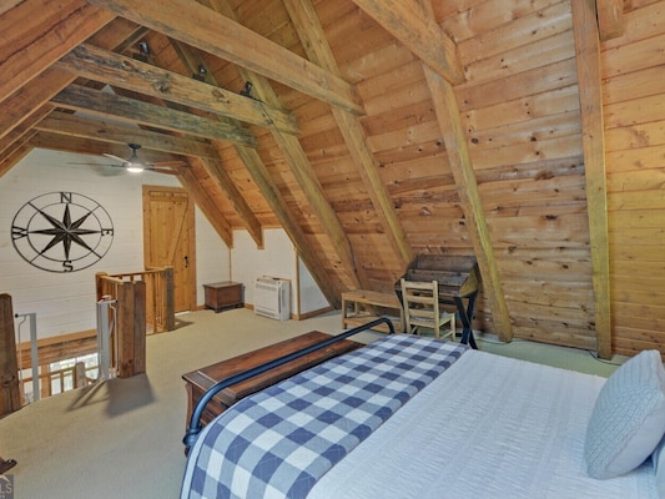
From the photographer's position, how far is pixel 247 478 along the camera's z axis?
42.6 inches

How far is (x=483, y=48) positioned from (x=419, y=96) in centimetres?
54

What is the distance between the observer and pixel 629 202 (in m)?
2.45

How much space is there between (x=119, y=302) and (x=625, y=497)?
3681mm

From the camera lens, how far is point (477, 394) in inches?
60.6

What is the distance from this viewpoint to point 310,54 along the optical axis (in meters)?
2.84

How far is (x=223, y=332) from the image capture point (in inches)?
185

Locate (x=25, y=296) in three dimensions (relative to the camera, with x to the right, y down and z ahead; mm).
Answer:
(-4038, 618, 4567)

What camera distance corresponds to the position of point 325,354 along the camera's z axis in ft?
7.48

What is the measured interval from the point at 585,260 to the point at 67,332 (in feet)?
20.7

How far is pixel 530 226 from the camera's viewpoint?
293cm

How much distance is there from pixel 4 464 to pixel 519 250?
3.98m

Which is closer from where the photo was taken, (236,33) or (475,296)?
(236,33)

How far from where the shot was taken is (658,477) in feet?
3.09

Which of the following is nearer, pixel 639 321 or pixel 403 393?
pixel 403 393

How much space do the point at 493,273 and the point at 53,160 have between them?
18.8ft

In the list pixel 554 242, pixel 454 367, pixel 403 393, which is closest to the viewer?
pixel 403 393

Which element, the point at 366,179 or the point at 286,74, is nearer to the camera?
the point at 286,74

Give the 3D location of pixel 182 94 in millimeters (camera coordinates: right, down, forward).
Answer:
(-1190, -1239, 2736)

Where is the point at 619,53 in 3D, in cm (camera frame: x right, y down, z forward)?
(169, -115, 195)

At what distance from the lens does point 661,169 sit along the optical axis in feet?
7.29

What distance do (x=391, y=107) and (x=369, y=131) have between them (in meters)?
0.33

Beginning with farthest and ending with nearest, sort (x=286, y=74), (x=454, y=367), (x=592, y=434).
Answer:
(x=286, y=74) → (x=454, y=367) → (x=592, y=434)
